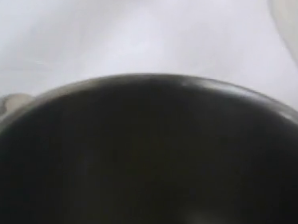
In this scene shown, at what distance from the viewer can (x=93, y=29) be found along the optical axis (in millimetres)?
414

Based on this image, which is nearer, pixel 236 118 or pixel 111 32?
pixel 236 118

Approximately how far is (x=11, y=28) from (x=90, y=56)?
0.087m

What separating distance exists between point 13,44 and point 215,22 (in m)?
0.209

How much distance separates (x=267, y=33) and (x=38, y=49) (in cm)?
23.5

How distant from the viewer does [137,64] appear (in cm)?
40.2

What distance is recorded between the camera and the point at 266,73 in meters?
0.394

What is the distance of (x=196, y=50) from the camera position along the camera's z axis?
40.3cm

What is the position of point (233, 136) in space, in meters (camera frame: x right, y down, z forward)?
(0.023, 0.007, 0.108)

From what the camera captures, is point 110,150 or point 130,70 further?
point 130,70

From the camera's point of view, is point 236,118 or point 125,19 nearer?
point 236,118

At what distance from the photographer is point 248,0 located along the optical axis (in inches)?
16.46

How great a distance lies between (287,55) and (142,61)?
14.8 centimetres

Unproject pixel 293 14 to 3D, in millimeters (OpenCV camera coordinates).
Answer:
(152, -102, 414)

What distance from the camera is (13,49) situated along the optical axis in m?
0.408

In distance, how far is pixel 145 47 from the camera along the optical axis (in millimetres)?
406

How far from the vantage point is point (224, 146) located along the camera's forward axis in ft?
0.361
